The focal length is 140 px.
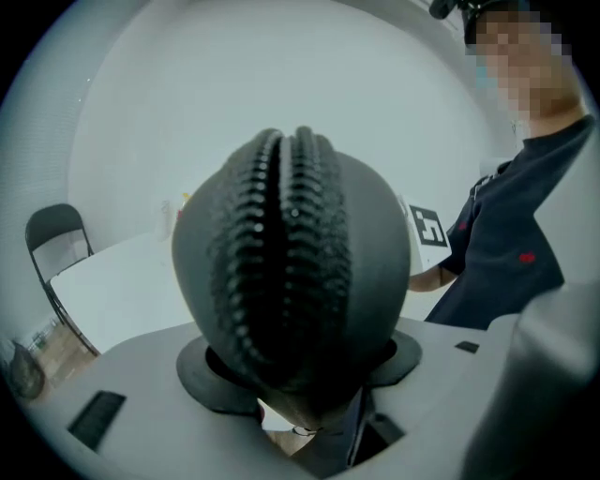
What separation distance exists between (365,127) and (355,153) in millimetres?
147

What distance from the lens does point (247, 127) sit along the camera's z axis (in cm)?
50.4

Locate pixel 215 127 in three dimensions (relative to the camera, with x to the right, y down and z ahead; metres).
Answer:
(-0.393, -0.510, 0.487)

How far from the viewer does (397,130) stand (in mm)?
545

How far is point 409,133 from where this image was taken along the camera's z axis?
1.800ft

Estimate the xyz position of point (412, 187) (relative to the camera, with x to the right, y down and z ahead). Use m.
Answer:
(0.622, -0.287, 0.642)

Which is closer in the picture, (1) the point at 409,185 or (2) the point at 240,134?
(2) the point at 240,134

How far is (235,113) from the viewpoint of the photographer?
1.569 feet

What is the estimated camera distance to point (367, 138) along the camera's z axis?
0.56 metres

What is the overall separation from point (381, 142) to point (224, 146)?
742mm

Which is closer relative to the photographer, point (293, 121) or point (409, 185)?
point (293, 121)

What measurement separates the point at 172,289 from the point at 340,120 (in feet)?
3.16

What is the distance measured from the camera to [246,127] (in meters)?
0.51

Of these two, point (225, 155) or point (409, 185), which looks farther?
point (409, 185)

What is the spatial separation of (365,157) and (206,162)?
74.0 cm

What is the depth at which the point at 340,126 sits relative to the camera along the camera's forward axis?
20.99 inches

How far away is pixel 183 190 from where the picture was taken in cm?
55.0

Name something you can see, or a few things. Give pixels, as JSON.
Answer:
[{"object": "zipper", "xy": [280, 253]}]
